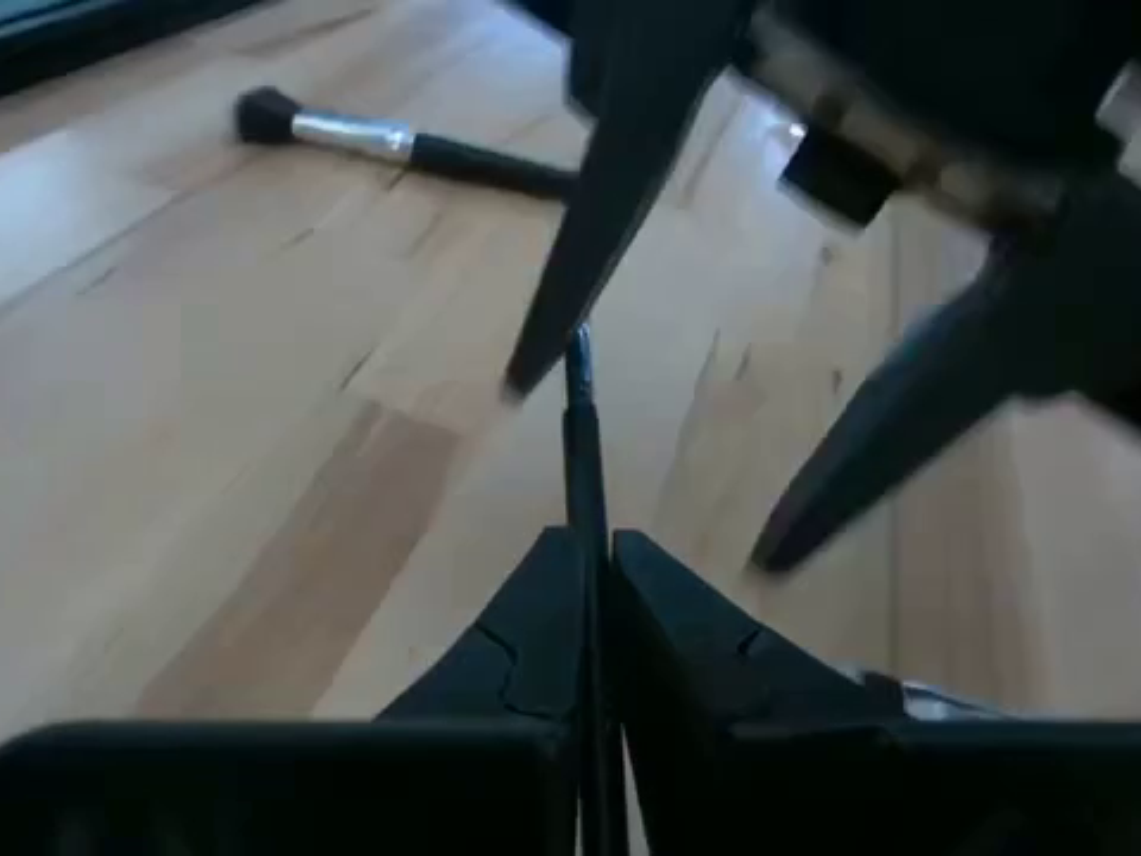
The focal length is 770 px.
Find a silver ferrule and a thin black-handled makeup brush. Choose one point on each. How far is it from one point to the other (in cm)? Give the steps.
Silver ferrule: pixel (376, 139), depth: about 28.5 cm
Thin black-handled makeup brush: pixel (276, 122), depth: about 28.4 cm
Offset in the image plane: about 3.7 cm
Depth offset = 28.5 - 28.4 = 0.1 cm
Straight-line distance = sqrt(offset in the image plane^2 + depth offset^2) = sqrt(3.7^2 + 0.1^2) = 3.7 cm
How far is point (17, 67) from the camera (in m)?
0.291
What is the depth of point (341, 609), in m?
0.151
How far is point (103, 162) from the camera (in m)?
0.263
